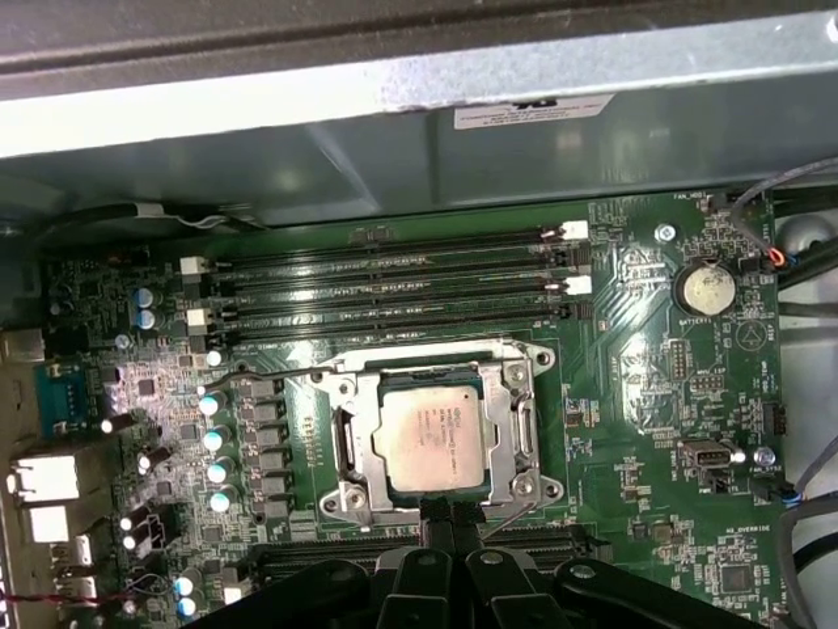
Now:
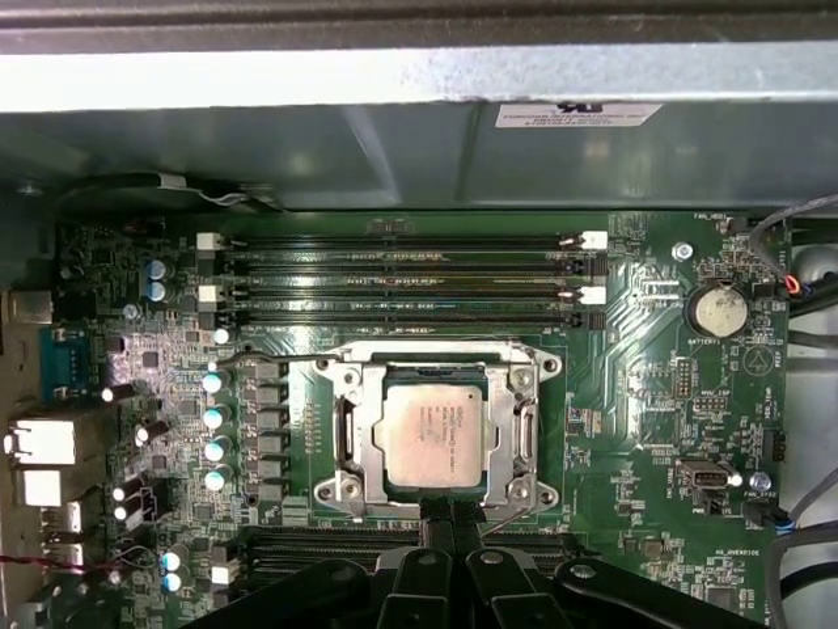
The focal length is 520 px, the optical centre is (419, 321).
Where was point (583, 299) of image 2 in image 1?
[569, 290]
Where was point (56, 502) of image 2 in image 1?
[64, 537]
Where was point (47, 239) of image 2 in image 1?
[32, 277]
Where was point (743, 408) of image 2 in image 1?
[740, 384]
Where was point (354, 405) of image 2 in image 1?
[351, 415]
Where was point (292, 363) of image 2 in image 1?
[287, 379]
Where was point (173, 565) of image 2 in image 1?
[186, 590]
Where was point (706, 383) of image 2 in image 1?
[701, 362]
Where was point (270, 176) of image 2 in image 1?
[247, 196]
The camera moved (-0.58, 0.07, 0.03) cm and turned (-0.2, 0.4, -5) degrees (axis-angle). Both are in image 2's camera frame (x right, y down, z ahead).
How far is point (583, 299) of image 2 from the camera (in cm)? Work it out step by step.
Match in image 1: (569, 290)
Lens distortion: small
Without the rotation = (569, 290) rotated by (0.2, -0.4, 5) degrees = (567, 301)
Disparity in x = 567 − 583 = -16 px
Pixels from centre = 567 − 419 = 148 px
Depth = (focal length × move right − pixels from centre × move ahead) ÷ disparity = (520 × (-0.58) − 148 × 0.03) ÷ (-16) = (-301.6 − 4.44) ÷ (-16) = -306.04 ÷ (-16) = 19.1 cm
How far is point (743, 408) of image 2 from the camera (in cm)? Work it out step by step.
Match in image 1: (740, 384)
Lens distortion: small
Without the rotation = (740, 384) rotated by (0.2, -0.4, 5) degrees = (728, 409)
Disparity in x = 728 − 743 = -15 px
Pixels from centre = 728 − 419 = 309 px
Depth = (focal length × move right − pixels from centre × move ahead) ÷ disparity = (520 × (-0.58) − 309 × 0.03) ÷ (-15) = (-301.6 − 9.27) ÷ (-15) = -310.87 ÷ (-15) = 20.7 cm
